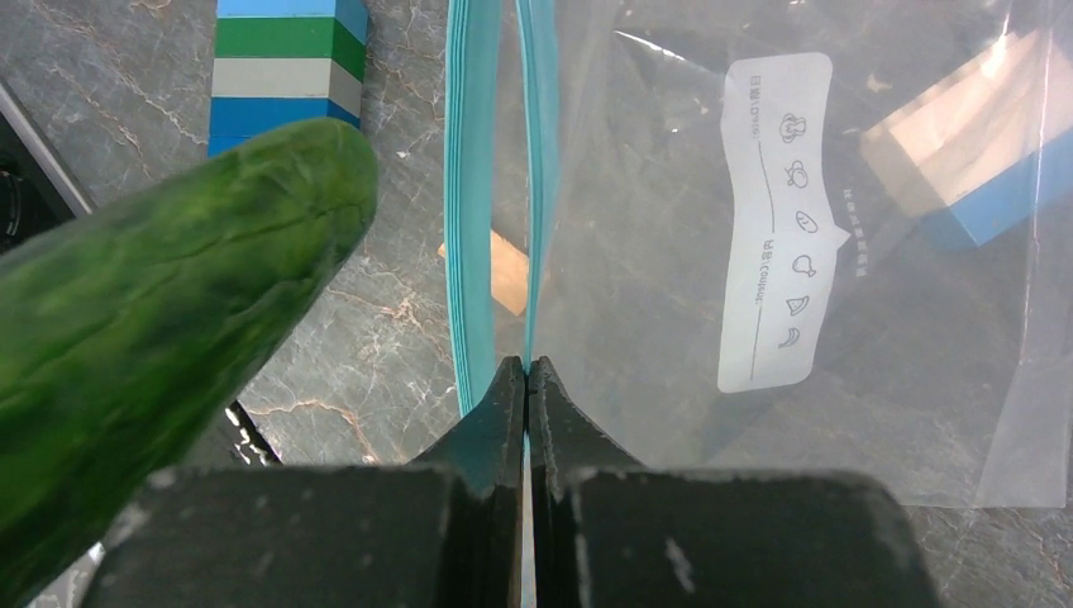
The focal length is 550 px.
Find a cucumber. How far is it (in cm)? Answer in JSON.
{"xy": [151, 329], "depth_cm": 5.4}
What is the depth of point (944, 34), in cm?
24.0
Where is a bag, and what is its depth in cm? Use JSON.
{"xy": [785, 227], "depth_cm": 24.9}
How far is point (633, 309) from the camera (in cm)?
26.5
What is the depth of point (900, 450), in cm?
24.6
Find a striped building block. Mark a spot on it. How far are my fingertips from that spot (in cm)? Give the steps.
Where the fingertips would meet: pixel (527, 367), depth ≈ 15.0 cm
Striped building block: pixel (287, 56), depth ≈ 26.0 cm
Forward = object depth − fingertip depth = 26.0 − 15.0 = 11.0 cm
Right of the fingertips ≈ -11.6 cm
Down from the fingertips ≈ -13.6 cm
Distance = √(forward² + right² + down²) = √(11.0² + (-11.6)² + (-13.6)²) = 21.0 cm
